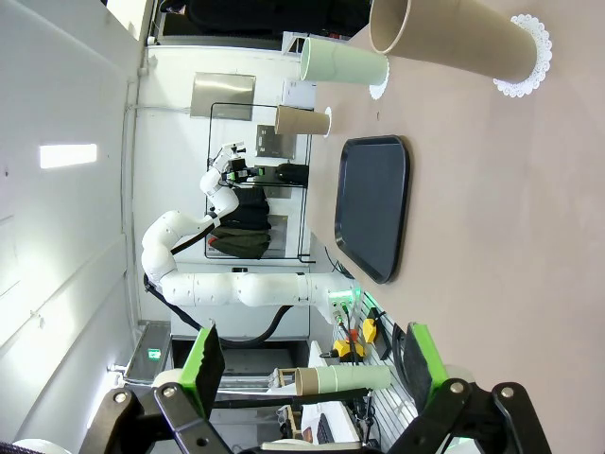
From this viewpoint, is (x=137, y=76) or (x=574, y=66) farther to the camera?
(x=137, y=76)

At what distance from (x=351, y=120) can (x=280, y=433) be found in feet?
11.334

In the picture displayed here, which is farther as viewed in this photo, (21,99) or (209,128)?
(209,128)

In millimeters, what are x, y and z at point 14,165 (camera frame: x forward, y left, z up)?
(1529, 1776, 423)

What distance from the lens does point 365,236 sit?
692 millimetres

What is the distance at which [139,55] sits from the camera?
327.4cm

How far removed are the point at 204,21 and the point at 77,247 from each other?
2121mm

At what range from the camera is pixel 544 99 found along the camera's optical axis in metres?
0.254

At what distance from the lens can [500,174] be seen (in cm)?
32.7

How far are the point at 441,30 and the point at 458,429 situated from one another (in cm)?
27.1

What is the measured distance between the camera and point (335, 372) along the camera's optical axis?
0.832 metres

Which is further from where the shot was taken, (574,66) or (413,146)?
(413,146)

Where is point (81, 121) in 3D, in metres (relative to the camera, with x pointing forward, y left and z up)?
(2.333, 1.858, 0.947)

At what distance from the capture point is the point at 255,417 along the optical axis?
131.57 inches

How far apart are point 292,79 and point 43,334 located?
3.668 m

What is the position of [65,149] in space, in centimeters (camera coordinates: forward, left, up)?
(214.6, 184.5, 65.8)

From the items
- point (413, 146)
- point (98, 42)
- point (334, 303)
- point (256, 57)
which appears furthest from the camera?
point (256, 57)

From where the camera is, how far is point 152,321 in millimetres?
4275

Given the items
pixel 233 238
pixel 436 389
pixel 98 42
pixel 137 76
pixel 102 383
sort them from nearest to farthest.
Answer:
1. pixel 436 389
2. pixel 98 42
3. pixel 102 383
4. pixel 137 76
5. pixel 233 238

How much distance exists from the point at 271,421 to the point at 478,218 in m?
3.680

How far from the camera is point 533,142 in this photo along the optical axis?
275 millimetres

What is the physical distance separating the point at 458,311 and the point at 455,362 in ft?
0.219

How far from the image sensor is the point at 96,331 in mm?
2848
